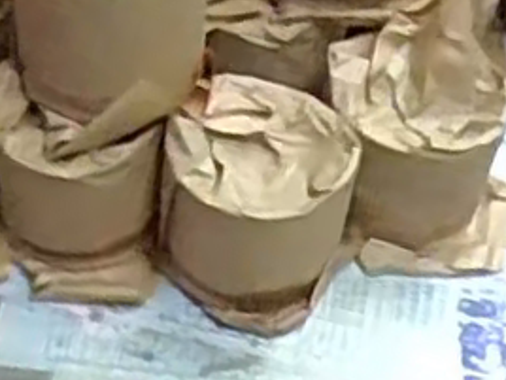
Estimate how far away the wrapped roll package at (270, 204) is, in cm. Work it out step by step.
Opposite edges: (259, 78), (259, 334)
Actual size ≈ 13.0 cm
Size in the image = 334 - 78 = 256 px
Focal length ≈ 1160 px
Depth = focal length · actual size / size in the image = 1160 · 13.0 / 256 = 58.9 cm
